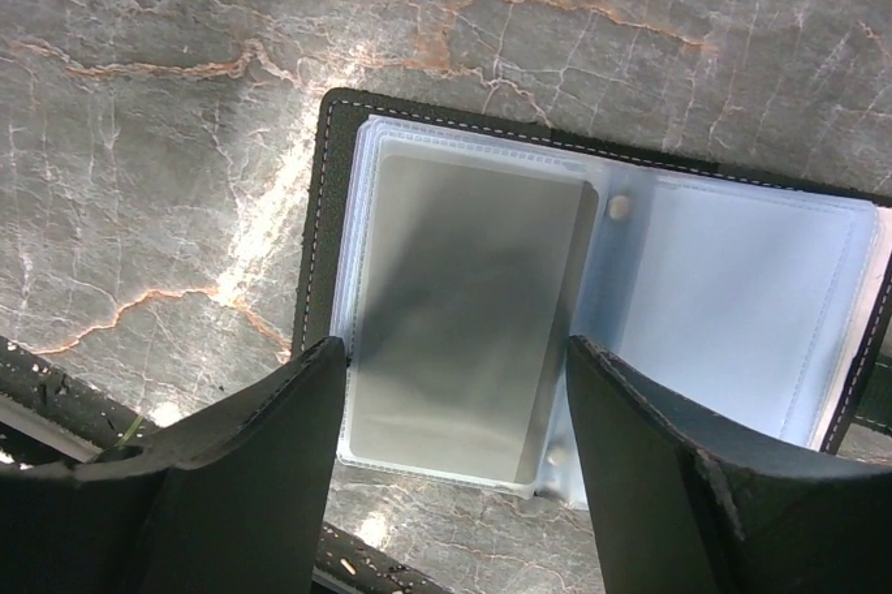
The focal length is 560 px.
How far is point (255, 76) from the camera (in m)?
0.145
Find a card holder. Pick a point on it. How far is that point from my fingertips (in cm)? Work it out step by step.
Where the fingertips would meet: pixel (456, 348), depth ≈ 14.9 cm
Card holder: pixel (507, 236), depth ≈ 14.2 cm
Forward = object depth − fingertip depth = 14.2 − 14.9 = -0.7 cm
Right of the fingertips ≈ 1.3 cm
Down from the fingertips ≈ -2.9 cm
Straight-line distance = √(forward² + right² + down²) = √((-0.7)² + 1.3² + (-2.9)²) = 3.3 cm
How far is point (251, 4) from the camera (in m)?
0.140
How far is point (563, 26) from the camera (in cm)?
13.9
